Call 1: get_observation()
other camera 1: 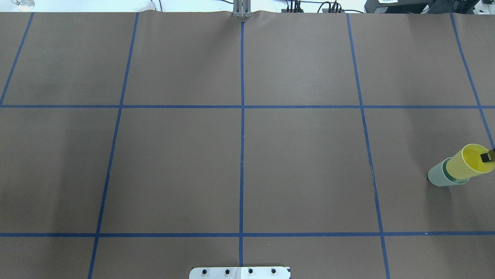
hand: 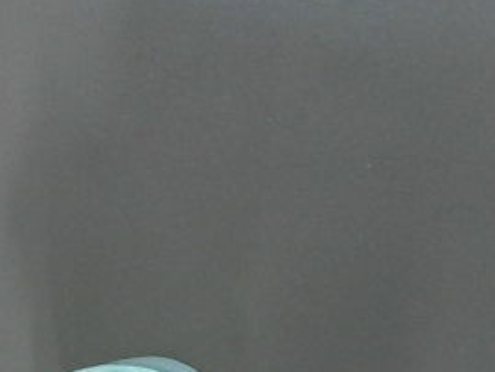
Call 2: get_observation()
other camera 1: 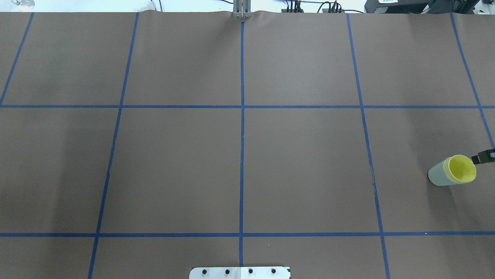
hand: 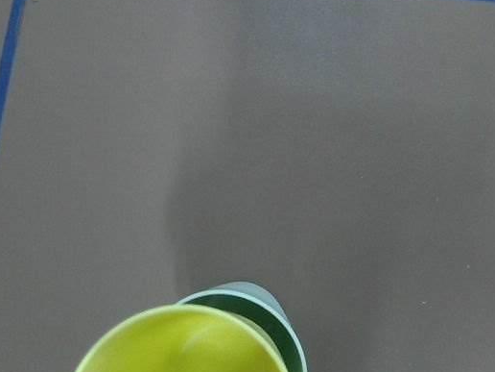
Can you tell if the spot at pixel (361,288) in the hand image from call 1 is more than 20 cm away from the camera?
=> Yes.
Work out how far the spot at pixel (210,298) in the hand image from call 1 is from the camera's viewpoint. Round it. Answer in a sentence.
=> The spot at pixel (210,298) in the hand image from call 1 is at a depth of 31 cm.
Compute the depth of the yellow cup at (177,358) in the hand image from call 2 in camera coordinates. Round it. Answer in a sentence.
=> The distance between the lens and the yellow cup at (177,358) in the hand image from call 2 is 21 cm.
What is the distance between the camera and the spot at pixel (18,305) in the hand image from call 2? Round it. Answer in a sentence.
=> The camera sees the spot at pixel (18,305) in the hand image from call 2 at a depth of 31 cm.
